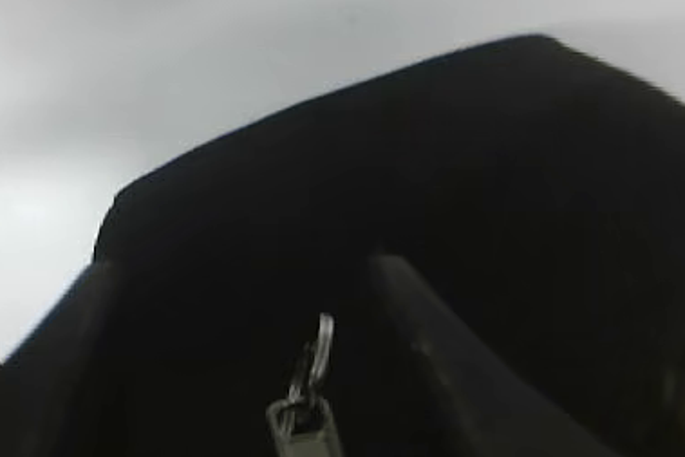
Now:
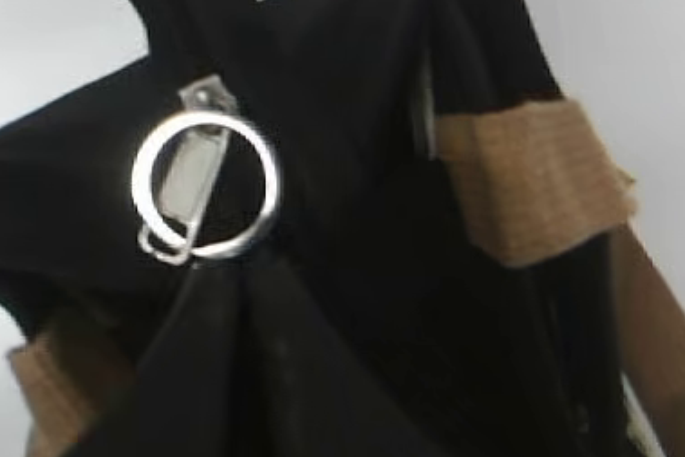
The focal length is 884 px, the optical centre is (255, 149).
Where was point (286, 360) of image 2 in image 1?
on the gripper
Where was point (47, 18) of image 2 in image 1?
[183, 50]
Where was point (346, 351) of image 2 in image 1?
on the gripper
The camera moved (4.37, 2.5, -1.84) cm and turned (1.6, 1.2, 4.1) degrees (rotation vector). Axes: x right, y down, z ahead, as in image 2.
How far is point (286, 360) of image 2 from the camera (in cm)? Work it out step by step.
Same point in image 1: it moves with the camera, so can't triangulate
Estimated depth ≈ 9.1 cm
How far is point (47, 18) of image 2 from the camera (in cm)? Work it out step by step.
Same point in image 1: (183, 50)
Lens distortion: small
Corrected for the turn = (183, 50) rotated by (-1.6, -1.2, -4.1) degrees = (159, 81)
Parallax in x = 159 − 47 = 112 px
Pixels from centre = 159 − 255 = -96 px
Depth = (focal length × move right − pixels from centre × move ahead) / parallax = (884 × 4.37 − (-96) × (-1.84)) / 112 = (3863.08 − 176.64) / 112 = 3686.44 / 112 = 32.9 cm
